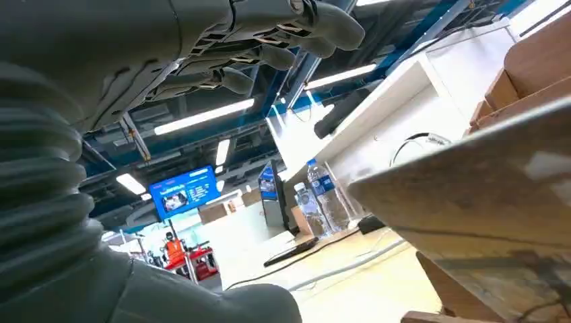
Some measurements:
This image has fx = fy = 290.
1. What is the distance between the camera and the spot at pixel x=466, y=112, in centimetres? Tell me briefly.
Roughly 40.5 centimetres from the viewpoint.
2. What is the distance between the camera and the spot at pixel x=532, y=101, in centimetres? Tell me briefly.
Roughly 11.9 centimetres from the viewpoint.
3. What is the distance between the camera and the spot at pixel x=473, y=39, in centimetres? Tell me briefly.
Roughly 44.0 centimetres from the viewpoint.
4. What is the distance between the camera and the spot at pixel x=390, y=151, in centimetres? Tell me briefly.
Roughly 79.4 centimetres from the viewpoint.
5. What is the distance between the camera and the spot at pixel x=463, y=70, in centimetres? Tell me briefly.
Roughly 42.4 centimetres from the viewpoint.
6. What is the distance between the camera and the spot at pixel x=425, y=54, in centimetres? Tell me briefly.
Roughly 41.9 centimetres from the viewpoint.
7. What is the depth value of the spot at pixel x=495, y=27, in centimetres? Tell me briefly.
Around 44.8 centimetres.
